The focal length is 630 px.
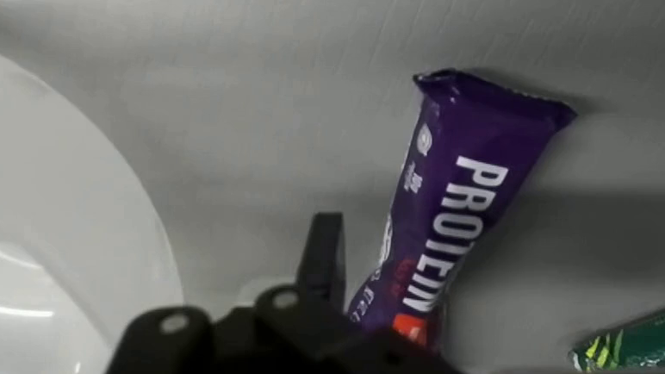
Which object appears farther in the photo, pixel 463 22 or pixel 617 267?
pixel 617 267

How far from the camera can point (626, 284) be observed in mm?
225

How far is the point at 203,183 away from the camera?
0.228 m

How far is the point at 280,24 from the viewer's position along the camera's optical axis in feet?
0.633

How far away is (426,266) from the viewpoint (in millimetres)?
199

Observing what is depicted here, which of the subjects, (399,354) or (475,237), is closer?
(399,354)

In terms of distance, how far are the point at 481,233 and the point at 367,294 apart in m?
0.050

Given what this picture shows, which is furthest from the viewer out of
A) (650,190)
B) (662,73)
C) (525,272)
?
(525,272)

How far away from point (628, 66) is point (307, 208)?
11.7 cm

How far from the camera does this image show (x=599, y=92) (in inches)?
7.42

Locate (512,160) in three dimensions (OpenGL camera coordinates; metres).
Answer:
(0.054, 0.008, -0.185)

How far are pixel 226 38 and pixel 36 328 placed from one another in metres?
0.136

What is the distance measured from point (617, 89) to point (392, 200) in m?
0.083

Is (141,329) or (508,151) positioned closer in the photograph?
(141,329)

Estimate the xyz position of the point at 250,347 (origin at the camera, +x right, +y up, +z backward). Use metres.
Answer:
(-0.014, -0.028, -0.113)

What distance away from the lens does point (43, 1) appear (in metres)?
0.201

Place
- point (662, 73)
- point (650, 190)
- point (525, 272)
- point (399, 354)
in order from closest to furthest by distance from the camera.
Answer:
point (399, 354) → point (662, 73) → point (650, 190) → point (525, 272)

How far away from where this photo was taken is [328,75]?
0.653 feet

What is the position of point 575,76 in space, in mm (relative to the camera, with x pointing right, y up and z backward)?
(75, 34, -187)

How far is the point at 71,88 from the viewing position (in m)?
0.216

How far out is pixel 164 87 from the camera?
0.210 meters

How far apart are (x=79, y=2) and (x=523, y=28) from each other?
0.444 feet
